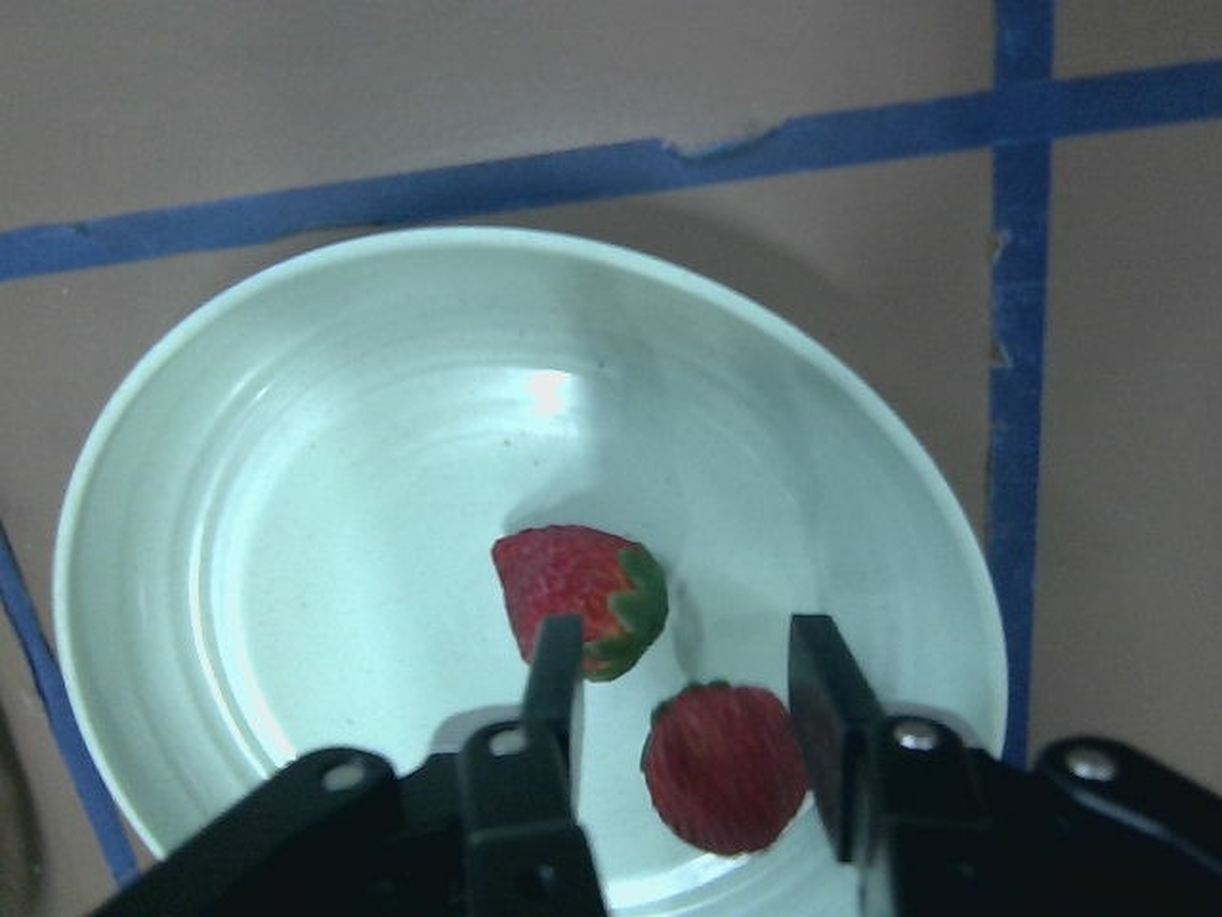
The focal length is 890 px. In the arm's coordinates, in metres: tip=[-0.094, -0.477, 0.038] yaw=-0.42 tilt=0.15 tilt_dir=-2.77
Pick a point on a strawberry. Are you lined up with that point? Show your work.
Strawberry: pixel (583, 572)
Spot straight below the gripper: (699, 590)
Offset right in the image ≈ -0.021 m
Offset up in the image ≈ 0.013 m
Image right, in the arm's axes = (cos(yaw), sin(yaw)) = (cos(-0.42), sin(-0.42)) = (0.913, -0.408)
Image up, in the arm's axes = (-sin(yaw), cos(yaw)) = (0.408, 0.913)
Move = offset right × image right + offset up × image up = -0.021 × (0.913, -0.408) + 0.013 × (0.408, 0.913) = (-0.014, 0.020) m
Target = tip + move = (-0.094, -0.477) + (-0.014, 0.020) = (-0.108, -0.457) m
Distance to move = √((-0.014)² + 0.020²) = 0.024 m
Lined up (within 0.02 m)? 0.024 ≥ 0.02, so no
